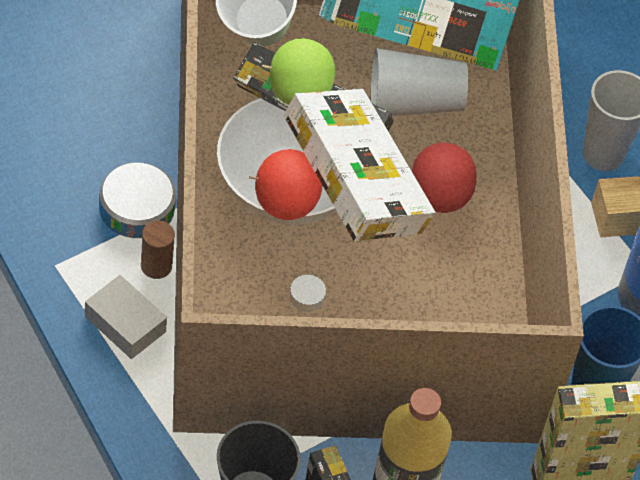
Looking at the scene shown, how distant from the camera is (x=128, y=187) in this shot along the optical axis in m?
2.69

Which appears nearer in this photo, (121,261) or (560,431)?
(560,431)

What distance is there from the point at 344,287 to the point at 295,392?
0.22 metres

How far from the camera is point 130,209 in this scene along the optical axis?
267.5 centimetres

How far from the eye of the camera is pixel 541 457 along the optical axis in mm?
2523

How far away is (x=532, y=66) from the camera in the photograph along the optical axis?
2.71 metres

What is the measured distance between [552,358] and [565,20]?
618mm

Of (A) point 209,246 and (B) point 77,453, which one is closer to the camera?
(A) point 209,246

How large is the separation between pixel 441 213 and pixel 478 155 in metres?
0.10

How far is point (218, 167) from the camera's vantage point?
2.76 metres

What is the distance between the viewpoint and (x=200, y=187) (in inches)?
107.84

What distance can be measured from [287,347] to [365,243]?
321 millimetres

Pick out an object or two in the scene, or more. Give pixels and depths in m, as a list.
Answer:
- box (358, 164): 2.572 m
- block (125, 316): 2.602 m

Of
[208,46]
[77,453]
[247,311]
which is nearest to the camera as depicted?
[247,311]

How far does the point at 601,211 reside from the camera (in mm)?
2740

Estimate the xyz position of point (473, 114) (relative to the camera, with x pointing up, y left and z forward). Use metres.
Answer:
(0.147, -0.179, 2.832)

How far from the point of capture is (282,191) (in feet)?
8.51

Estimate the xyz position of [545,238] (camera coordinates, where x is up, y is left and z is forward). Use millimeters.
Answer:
(2, -240, 2586)
